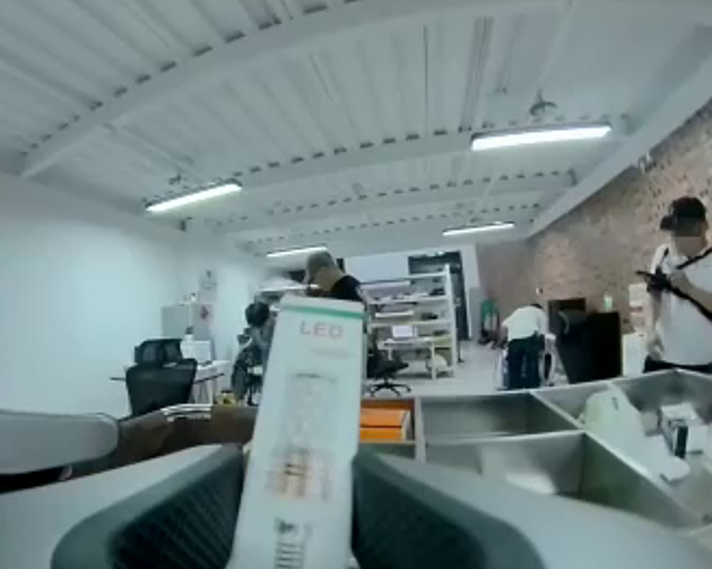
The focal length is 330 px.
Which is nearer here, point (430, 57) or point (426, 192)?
point (430, 57)

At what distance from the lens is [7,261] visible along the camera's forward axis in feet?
6.45

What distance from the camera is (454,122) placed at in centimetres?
282.4

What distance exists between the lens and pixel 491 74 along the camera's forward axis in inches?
85.19

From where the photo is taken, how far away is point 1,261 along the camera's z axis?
190.1 cm

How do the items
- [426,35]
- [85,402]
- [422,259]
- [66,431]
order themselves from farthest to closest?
[422,259], [85,402], [426,35], [66,431]

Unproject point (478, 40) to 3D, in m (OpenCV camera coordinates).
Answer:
(0.848, -1.553, 1.813)

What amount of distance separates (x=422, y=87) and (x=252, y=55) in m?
1.34

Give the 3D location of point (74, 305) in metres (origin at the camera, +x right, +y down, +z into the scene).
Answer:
(-2.961, 0.228, 2.669)

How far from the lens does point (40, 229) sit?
7.541 feet

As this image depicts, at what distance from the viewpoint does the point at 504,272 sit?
4.92 meters

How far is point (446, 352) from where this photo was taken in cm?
552.7

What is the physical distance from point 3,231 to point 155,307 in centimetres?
212.6

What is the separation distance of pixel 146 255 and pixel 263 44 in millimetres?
3290

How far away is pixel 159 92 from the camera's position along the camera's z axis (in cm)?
166.9

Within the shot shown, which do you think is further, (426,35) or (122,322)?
(122,322)

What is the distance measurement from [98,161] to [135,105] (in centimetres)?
138.4
